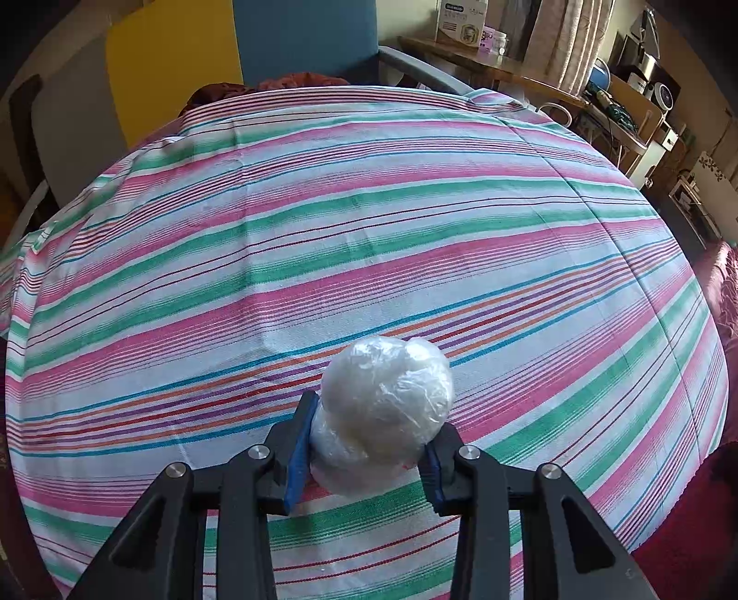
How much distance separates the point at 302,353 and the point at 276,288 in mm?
44

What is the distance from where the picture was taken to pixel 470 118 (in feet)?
0.895

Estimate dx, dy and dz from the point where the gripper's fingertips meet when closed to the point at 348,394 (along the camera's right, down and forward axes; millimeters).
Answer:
(-6, -12, -37)

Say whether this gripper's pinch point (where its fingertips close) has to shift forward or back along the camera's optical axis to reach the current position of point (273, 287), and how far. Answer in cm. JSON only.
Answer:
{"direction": "forward", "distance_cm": 2.7}

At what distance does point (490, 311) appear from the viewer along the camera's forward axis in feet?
0.504

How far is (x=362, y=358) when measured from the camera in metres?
0.095

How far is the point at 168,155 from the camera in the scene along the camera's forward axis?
20.0cm

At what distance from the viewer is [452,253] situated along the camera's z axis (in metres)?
0.171

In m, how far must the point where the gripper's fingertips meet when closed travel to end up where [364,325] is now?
0.039

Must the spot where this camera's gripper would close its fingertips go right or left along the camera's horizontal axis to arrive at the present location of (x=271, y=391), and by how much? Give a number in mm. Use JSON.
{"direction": "left", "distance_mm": 45}

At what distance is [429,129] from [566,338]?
0.809 ft

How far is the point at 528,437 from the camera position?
4.68 inches

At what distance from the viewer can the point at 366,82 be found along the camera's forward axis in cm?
59.1

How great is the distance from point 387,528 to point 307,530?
35 mm

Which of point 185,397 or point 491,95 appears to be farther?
point 491,95

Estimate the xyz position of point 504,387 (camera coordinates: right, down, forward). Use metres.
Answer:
(0.074, 0.035, 0.132)

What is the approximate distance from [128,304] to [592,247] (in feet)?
1.232

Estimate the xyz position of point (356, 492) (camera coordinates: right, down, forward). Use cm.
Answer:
(-0.2, 6.8, 9.8)

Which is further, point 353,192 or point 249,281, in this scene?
point 353,192

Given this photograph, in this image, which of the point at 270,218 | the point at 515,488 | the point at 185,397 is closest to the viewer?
the point at 515,488

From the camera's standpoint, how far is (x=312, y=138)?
0.227 metres

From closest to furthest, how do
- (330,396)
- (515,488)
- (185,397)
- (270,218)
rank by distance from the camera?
(515,488)
(330,396)
(185,397)
(270,218)

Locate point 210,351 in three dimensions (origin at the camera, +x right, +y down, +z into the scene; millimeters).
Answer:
(-82, 16, 137)

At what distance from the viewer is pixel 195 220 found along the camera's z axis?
0.180 m

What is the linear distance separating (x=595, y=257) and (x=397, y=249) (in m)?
0.182

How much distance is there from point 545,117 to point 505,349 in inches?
20.26

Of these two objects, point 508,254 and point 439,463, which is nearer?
point 439,463
